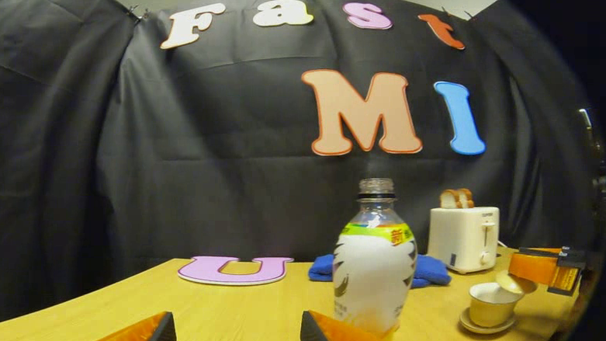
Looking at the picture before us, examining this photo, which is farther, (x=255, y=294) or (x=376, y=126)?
(x=376, y=126)

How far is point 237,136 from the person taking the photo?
2.584 feet

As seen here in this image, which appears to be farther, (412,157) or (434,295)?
(412,157)

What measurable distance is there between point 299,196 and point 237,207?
20.3 cm

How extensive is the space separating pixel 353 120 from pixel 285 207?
392 millimetres

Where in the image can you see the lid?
[514, 280]

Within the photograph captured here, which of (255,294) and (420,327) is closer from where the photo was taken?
(420,327)

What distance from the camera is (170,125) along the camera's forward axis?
782 millimetres

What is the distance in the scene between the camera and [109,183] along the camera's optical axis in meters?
0.681

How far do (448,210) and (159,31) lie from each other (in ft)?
4.327

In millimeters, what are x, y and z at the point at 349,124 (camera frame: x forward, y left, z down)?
(804, -158, -173)

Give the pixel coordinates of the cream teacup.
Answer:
(492, 304)

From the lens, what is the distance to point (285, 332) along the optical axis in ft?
0.887

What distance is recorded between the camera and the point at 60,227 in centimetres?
48.7

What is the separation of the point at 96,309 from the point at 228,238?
1.698ft

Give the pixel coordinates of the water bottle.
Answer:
[376, 255]

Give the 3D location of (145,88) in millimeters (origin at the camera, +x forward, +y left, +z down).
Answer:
(785, 581, -398)

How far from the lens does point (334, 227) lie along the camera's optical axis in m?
0.778

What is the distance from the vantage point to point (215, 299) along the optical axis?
0.380 metres

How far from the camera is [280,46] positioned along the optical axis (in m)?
0.833
